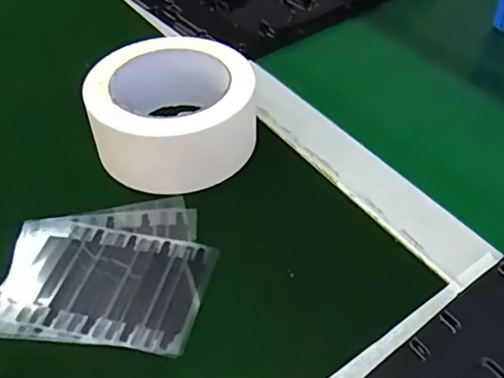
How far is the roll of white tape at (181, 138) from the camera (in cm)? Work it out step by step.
Edges: (83, 105), (256, 105)
True span: about 12.2 cm
Span in the image = 256 - 83 = 173 px
Focal length: about 550 px
Depth = focal length * true span / span in the image = 550 * 12.2 / 173 = 38.8 cm
